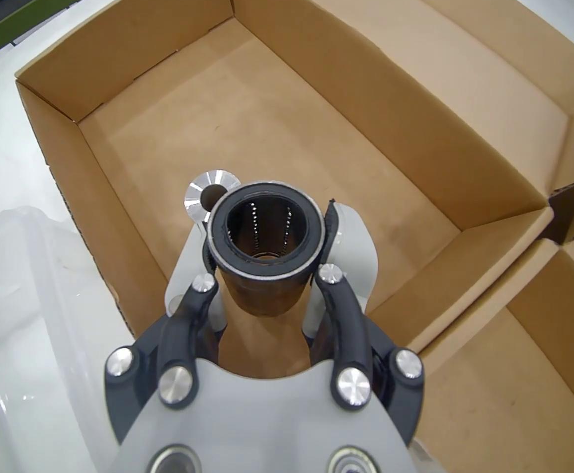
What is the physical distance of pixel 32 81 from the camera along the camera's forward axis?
161 mm

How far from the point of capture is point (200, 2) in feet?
0.644

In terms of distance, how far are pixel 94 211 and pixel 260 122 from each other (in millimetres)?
145

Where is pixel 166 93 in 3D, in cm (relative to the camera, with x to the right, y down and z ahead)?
(-11.8, -13.8, 21.3)

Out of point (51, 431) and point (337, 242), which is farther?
point (51, 431)

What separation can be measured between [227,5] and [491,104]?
252 millimetres

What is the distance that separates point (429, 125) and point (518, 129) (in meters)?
0.054

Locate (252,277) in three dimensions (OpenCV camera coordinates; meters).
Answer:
(-0.014, 0.016, 0.092)

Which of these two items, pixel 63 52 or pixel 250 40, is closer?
pixel 63 52

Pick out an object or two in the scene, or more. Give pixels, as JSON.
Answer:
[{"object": "black linear bearing", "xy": [266, 260]}]

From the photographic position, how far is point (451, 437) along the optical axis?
156 millimetres

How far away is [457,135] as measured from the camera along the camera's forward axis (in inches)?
5.30

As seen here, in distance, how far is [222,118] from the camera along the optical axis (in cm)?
20.6

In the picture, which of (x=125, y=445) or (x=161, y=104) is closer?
(x=125, y=445)

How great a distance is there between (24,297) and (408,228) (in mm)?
289

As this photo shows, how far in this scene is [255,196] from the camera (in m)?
0.110

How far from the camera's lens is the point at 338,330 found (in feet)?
0.241

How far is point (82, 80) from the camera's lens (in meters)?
0.187
